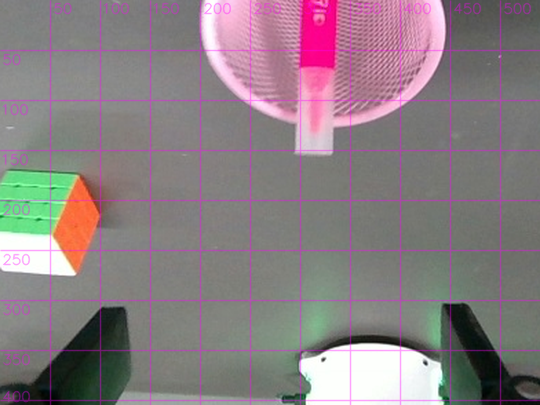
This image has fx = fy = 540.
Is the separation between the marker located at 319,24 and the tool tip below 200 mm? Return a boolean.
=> true
